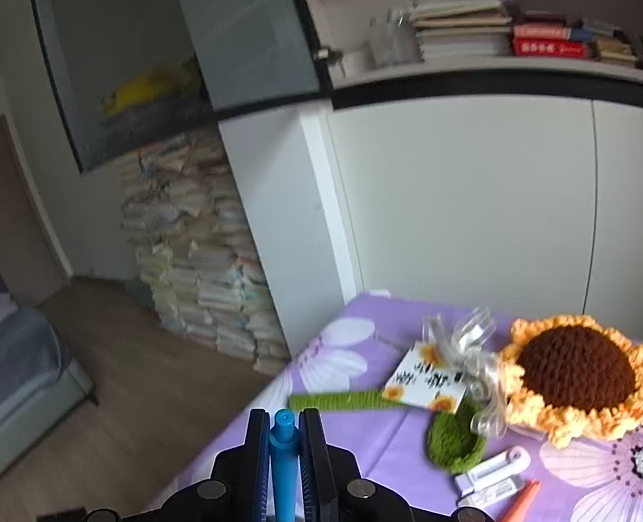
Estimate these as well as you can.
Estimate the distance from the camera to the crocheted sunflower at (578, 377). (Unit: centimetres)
25.8
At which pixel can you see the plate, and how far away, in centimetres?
plate not found
